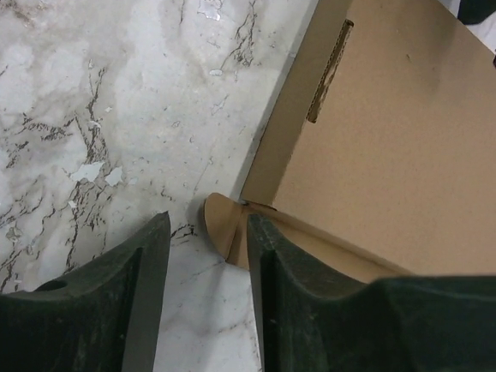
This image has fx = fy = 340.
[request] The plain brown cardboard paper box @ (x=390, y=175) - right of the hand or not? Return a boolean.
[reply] True
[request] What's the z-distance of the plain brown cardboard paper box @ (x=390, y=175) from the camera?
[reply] About 16.1 centimeters.
